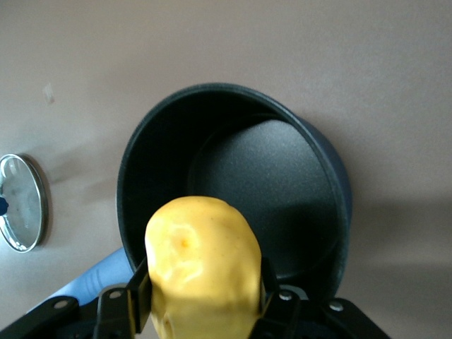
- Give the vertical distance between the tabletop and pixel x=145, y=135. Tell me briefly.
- Its height is 3.2 inches.
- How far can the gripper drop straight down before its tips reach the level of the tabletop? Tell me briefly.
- I'd estimate 3.9 inches.
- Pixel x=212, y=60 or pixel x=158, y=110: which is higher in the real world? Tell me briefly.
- Pixel x=158, y=110 is higher.
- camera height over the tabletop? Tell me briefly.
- The camera is at 9.1 inches.
